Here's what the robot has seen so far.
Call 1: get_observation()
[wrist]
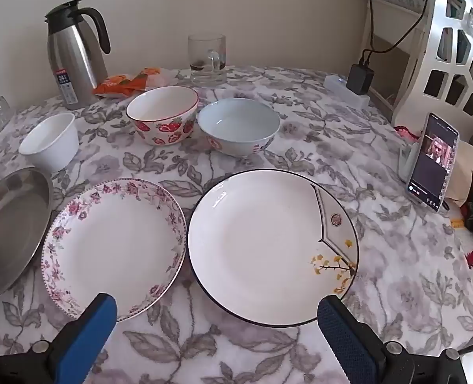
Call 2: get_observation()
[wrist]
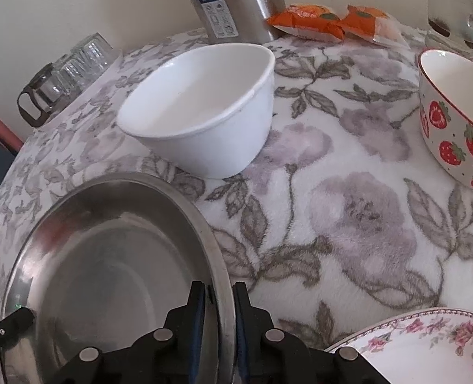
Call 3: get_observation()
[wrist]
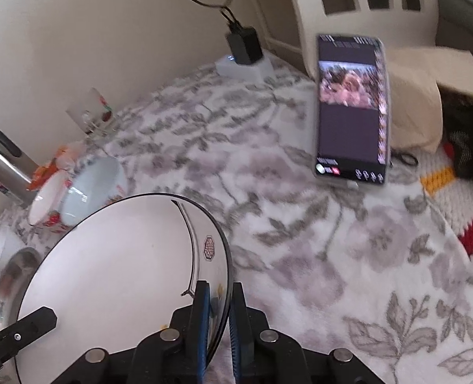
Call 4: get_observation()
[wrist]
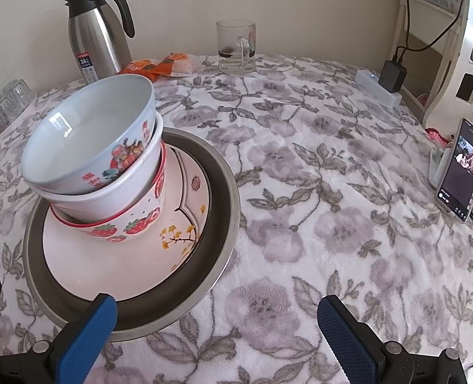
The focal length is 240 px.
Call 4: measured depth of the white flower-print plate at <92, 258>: 8 inches.
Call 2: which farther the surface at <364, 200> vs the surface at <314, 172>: The surface at <314, 172>.
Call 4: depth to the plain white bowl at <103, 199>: 5 inches.
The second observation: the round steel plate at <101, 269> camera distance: 6 inches.
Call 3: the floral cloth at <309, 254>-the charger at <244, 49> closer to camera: The floral cloth.
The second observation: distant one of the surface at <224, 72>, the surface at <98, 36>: The surface at <98, 36>.
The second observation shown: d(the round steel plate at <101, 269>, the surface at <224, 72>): 7 inches.
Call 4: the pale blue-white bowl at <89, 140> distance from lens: 6 inches.
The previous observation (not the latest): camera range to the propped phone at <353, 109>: 8 inches.
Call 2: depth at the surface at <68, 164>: 11 inches.
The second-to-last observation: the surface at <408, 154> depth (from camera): 9 inches.
